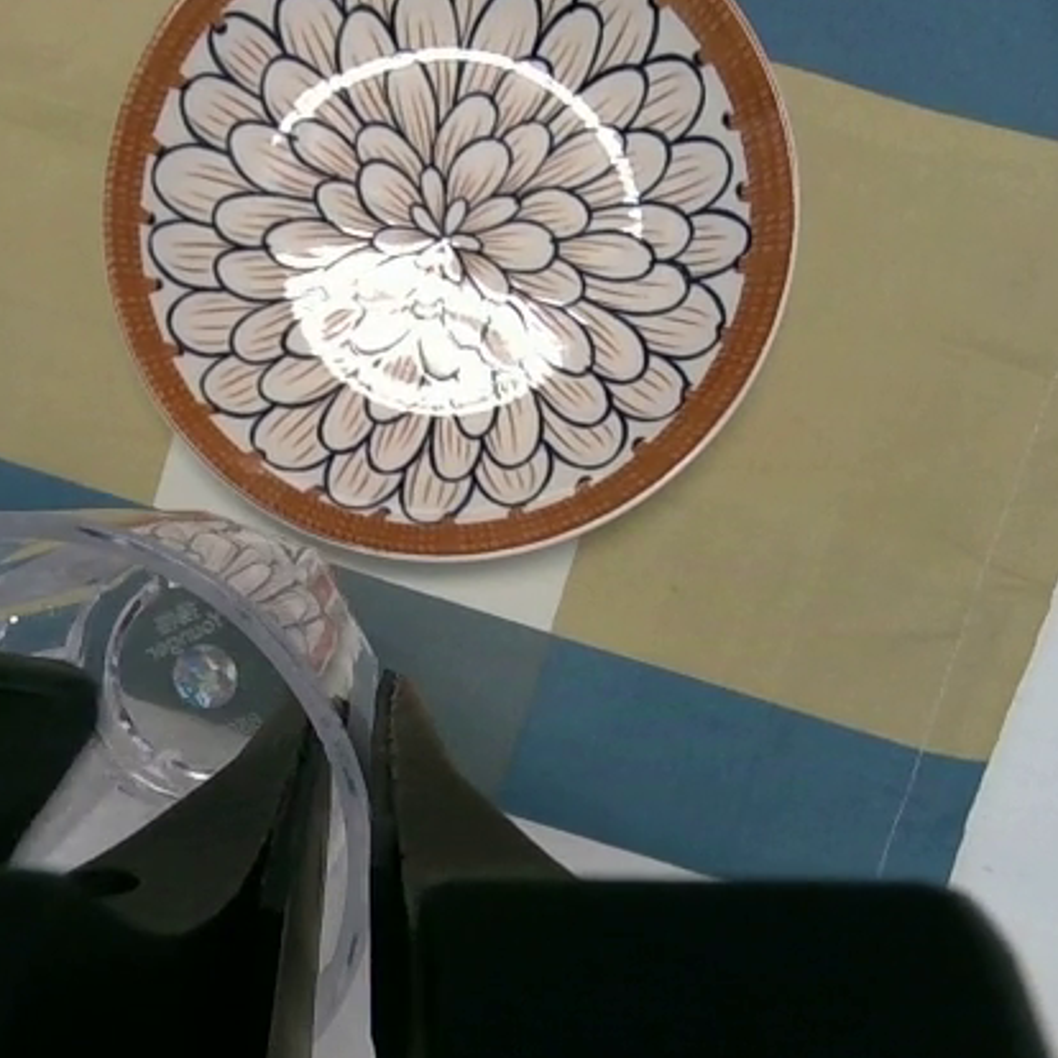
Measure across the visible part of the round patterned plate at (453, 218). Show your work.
Physical span ≈ 20.4 cm
Edges: (108, 260), (790, 260)
Span in pixels = 790 − 108 = 682 px
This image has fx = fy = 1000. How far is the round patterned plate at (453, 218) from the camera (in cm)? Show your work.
Distance = focal length × physical span ÷ span in pixels = 1000 × 20.4 ÷ 682 = 29.9 cm
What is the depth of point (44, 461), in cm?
33.8
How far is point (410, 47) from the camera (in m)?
0.317
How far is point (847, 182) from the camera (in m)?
0.319
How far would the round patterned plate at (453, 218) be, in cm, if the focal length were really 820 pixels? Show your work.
Distance = focal length × physical span ÷ span in pixels = 820 × 20.4 ÷ 682 = 24.5 cm
